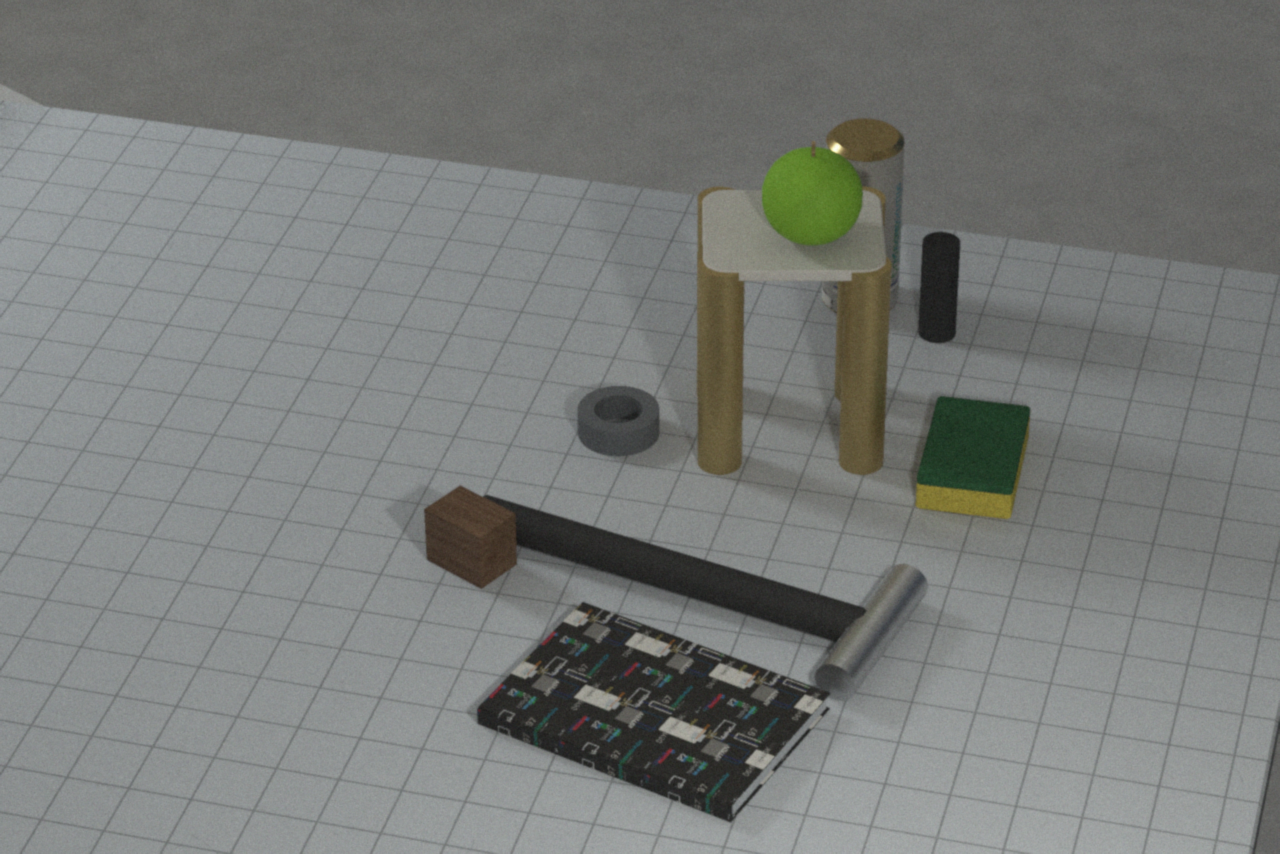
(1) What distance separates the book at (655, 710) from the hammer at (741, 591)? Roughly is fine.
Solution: 0.1 m
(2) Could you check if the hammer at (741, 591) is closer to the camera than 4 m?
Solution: yes
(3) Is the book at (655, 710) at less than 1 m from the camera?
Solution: no
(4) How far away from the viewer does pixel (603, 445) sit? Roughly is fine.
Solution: 2.4 m
